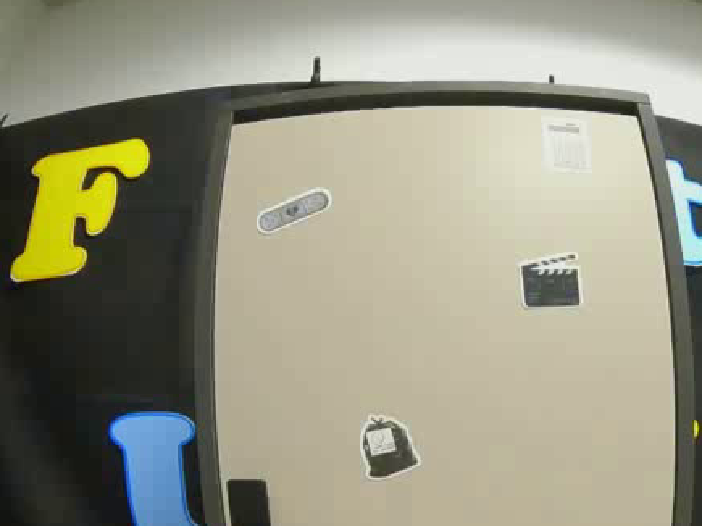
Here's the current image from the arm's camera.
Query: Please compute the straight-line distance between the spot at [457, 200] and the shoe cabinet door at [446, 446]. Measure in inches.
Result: roughly 7.2 inches
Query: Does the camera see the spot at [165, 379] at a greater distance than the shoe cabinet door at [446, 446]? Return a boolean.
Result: true
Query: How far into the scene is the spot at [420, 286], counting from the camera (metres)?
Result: roughly 0.333 metres
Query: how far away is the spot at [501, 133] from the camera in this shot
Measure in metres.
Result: roughly 0.364 metres
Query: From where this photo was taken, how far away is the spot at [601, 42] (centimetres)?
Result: roughly 101.3 centimetres
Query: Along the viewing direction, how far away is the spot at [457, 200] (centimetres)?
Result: roughly 35.0 centimetres
